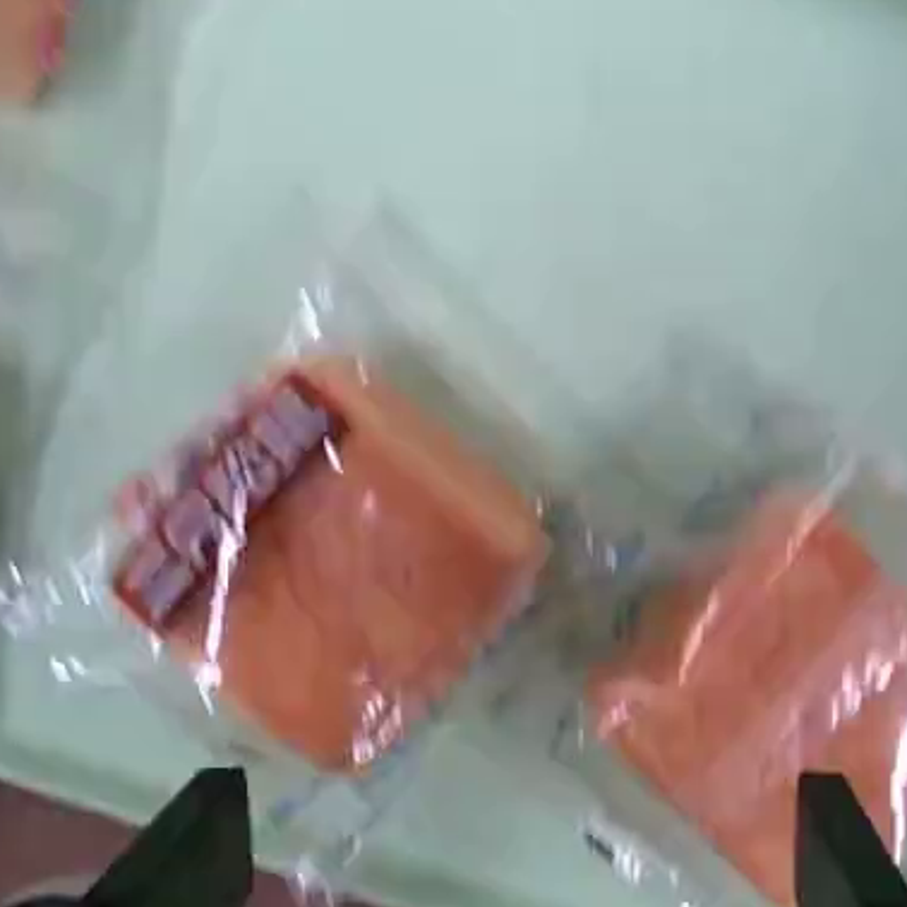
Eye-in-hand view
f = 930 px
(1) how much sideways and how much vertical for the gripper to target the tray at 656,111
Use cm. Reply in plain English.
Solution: I'd say 2.6 cm to the right and 13.2 cm up.
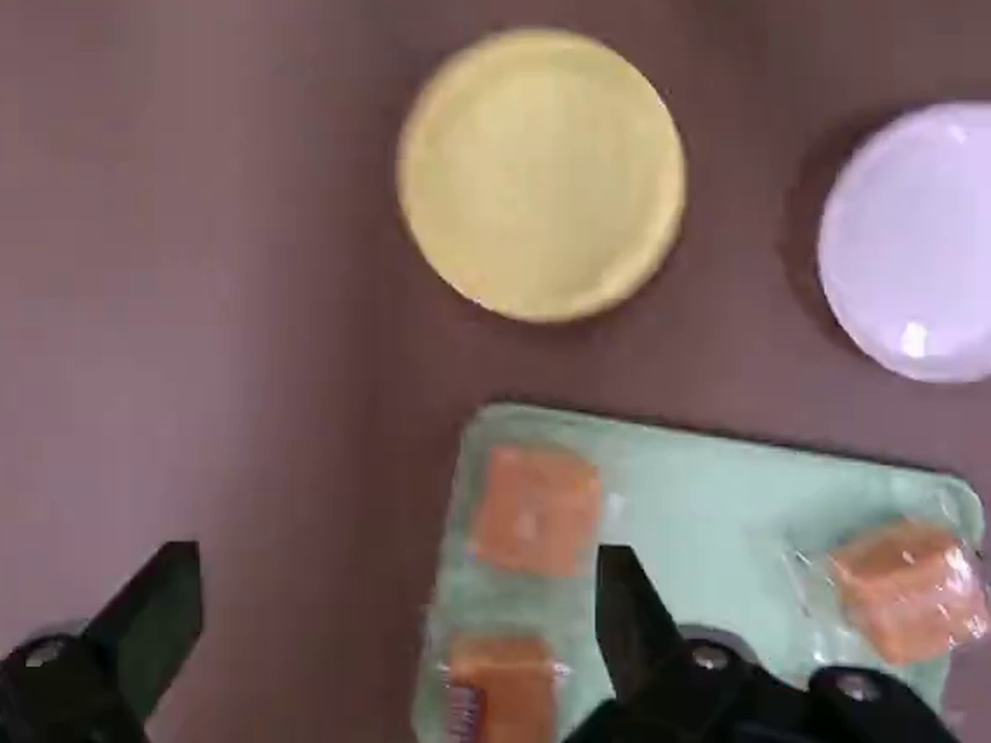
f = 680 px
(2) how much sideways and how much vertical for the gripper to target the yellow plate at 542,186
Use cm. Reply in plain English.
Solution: I'd say 7.3 cm to the right and 11.3 cm up.
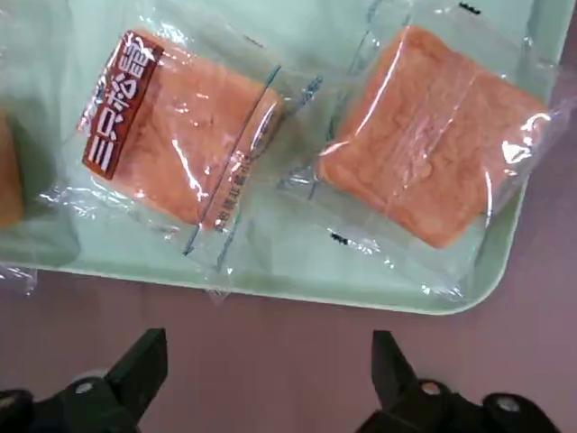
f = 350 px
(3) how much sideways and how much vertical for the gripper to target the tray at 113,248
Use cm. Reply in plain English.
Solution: I'd say 10.4 cm to the left and 2.6 cm up.
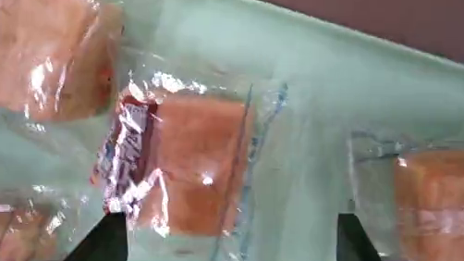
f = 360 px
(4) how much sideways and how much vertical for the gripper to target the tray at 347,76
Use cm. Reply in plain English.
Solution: I'd say 6.5 cm to the right and 5.8 cm up.
